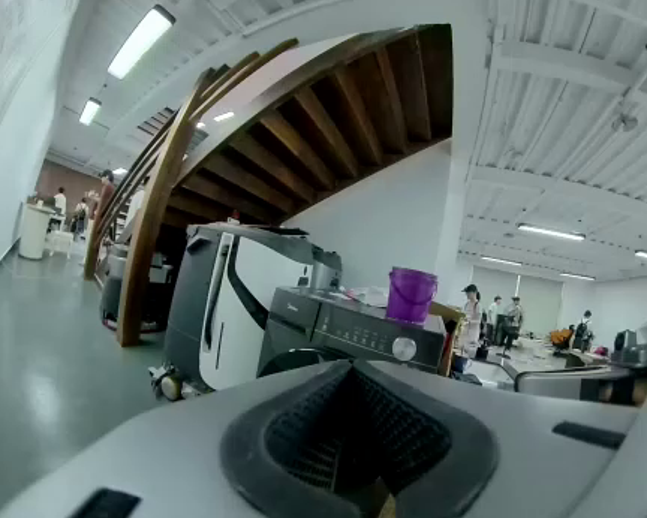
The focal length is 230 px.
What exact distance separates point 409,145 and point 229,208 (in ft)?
6.074

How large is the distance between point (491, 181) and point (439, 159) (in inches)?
36.25

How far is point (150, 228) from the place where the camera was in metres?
1.471

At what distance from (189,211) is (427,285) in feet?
6.582

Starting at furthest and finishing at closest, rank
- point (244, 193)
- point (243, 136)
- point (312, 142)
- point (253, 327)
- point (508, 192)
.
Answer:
1. point (508, 192)
2. point (244, 193)
3. point (312, 142)
4. point (243, 136)
5. point (253, 327)

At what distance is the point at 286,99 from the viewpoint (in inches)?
47.11

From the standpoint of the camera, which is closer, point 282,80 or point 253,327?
point 253,327

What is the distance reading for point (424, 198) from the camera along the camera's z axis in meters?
1.911

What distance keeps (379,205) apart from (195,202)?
169.5cm

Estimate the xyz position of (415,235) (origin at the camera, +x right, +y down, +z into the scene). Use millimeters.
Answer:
(820, -205, 1904)

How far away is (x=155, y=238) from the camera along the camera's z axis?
1.513 metres

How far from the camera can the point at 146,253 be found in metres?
1.472

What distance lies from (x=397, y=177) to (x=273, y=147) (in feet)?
3.849

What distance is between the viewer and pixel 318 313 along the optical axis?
0.718 meters

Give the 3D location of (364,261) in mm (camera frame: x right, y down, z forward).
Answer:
(370, 22, 2014)

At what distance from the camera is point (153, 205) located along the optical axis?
4.788 feet

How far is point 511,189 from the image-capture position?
2.263 metres

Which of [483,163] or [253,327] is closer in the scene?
[253,327]

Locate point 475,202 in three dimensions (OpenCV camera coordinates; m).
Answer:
(2.311, -0.850, 2.940)

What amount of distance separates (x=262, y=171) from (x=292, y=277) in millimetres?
1077

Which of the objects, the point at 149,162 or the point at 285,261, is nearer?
the point at 285,261

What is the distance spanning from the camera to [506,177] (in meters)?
2.066

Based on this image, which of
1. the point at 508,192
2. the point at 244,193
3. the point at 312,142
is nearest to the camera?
the point at 312,142
